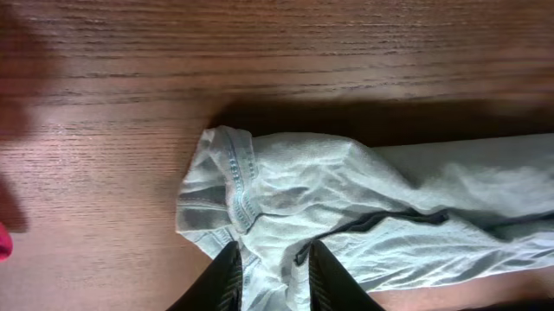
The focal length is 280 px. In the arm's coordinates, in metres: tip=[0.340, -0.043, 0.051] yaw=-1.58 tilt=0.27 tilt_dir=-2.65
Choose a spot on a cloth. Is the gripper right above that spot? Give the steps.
Cloth: at (428, 212)
Going straight down, the gripper lands at: (264, 171)
Error right in the picture ≈ 0.087 m
Error up in the picture ≈ -0.032 m
Picture right, in the arm's axes = (cos(yaw), sin(yaw)) = (cos(-1.58), sin(-1.58)) = (-0.009, -1.000)
Picture up, in the arm's axes = (-sin(yaw), cos(yaw)) = (1.000, -0.009)
Move = error right * picture right + error up * picture up = 0.087 * (-0.009, -1.000) + (-0.032) * (1.000, -0.009) = (-0.033, -0.087) m
New position = tip + move = (0.340, -0.043) + (-0.033, -0.087) = (0.307, -0.130) m
Length of the move = sqrt((-0.033)^2 + (-0.087)^2) = 0.093 m
Lined up (within 0.02 m)? 0.093 >= 0.02, so no
